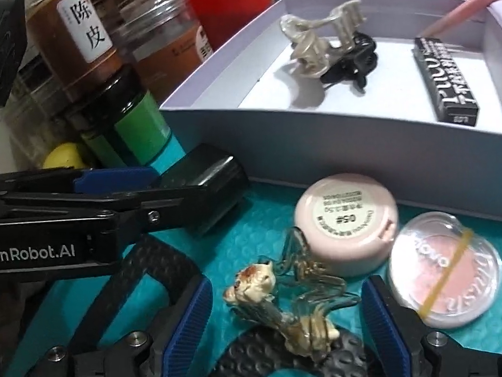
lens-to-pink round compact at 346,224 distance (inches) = 5.0
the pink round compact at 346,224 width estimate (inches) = 1.8
